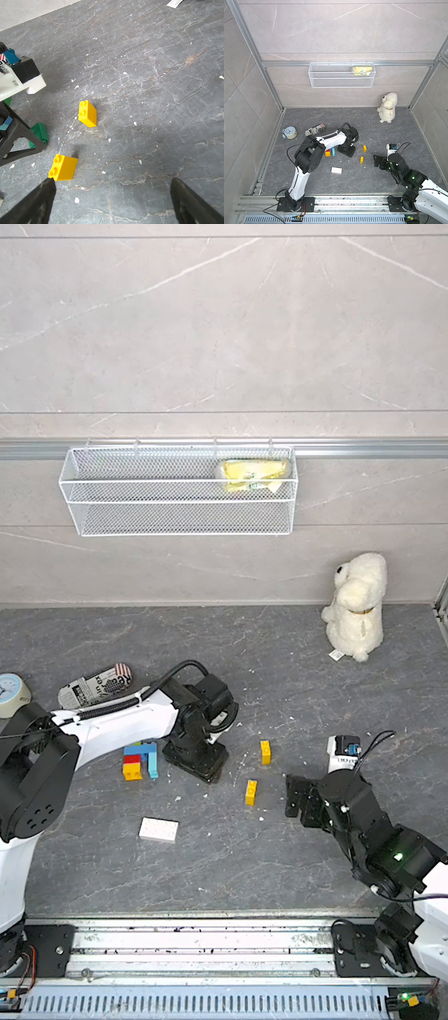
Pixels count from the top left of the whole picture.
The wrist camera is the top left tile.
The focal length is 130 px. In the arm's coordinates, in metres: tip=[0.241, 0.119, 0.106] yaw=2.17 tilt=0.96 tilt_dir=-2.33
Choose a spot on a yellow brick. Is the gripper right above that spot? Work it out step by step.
Yellow brick: pixel (64, 167)
Going straight down, the gripper lands at: (134, 182)
Offset right in the picture ≈ -0.097 m
Offset up in the picture ≈ 0.017 m
Picture right, in the arm's axes = (cos(yaw), sin(yaw)) = (cos(2.17), sin(2.17)) = (-0.564, 0.826)
Picture up, in the arm's axes = (-sin(yaw), cos(yaw)) = (-0.826, -0.564)
Move = offset right · picture right + offset up · picture up = -0.097 · (-0.564, 0.826) + 0.017 · (-0.826, -0.564) = (0.041, -0.090) m
Goal = tip + move = (0.241, 0.119) + (0.041, -0.090) = (0.282, 0.029) m
Length of the move = √(0.041² + (-0.090)²) = 0.099 m
Lined up (within 0.02 m)? 0.099 ≥ 0.02, so no
